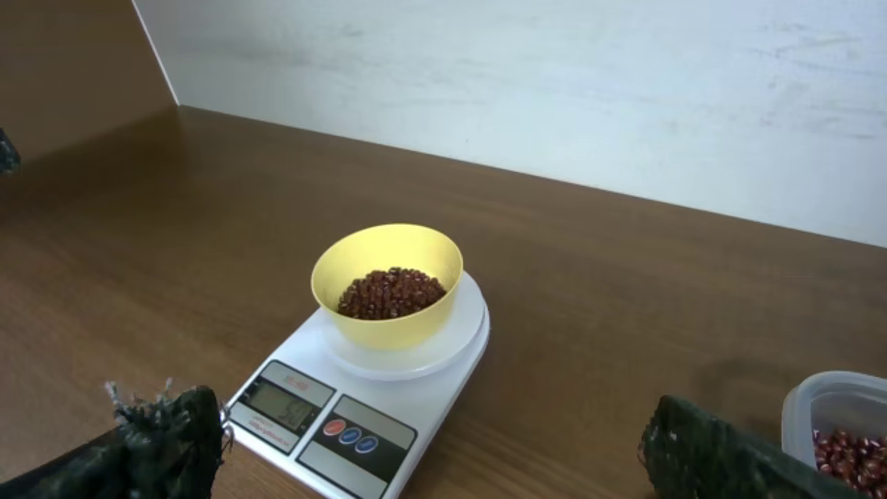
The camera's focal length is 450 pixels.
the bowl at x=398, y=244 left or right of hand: left
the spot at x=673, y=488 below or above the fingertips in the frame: below
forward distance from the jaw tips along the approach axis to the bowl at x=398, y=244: 30 centimetres
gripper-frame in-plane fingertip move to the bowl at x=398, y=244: left 4 centimetres and down 9 centimetres
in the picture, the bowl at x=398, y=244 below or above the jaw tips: above
